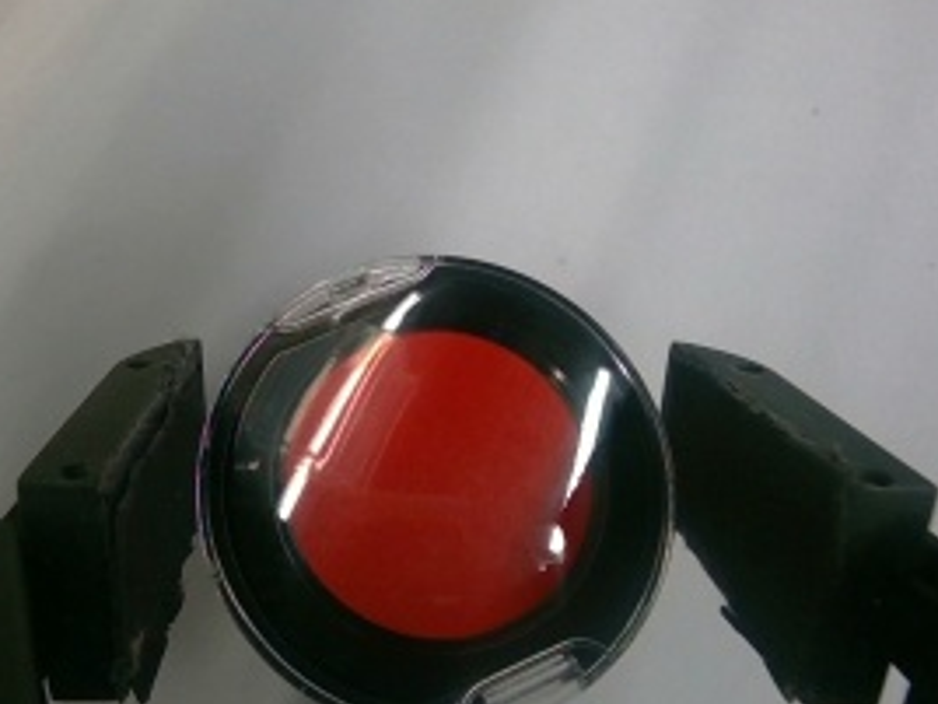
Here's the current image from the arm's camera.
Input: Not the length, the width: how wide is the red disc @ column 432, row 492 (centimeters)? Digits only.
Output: 3.4
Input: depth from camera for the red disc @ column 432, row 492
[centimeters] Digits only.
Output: 8.4
